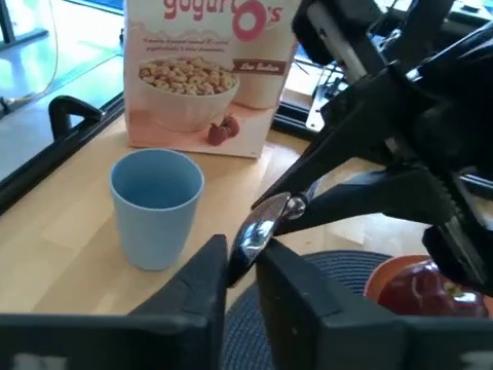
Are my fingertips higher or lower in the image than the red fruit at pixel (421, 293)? higher
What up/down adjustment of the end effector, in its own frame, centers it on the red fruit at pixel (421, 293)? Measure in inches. 4.4 in down
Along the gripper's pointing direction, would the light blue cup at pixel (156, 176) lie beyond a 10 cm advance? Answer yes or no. yes
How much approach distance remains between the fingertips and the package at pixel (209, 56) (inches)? approximately 12.8 in
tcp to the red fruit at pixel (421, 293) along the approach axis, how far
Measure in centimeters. approximately 12.0 cm
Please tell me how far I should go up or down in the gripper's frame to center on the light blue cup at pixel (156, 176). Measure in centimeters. 4.2 cm down
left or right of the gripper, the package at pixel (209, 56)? left
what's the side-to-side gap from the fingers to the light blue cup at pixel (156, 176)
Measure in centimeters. 6.0 cm left
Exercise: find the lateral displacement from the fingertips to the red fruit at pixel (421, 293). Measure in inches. 6.2 in right
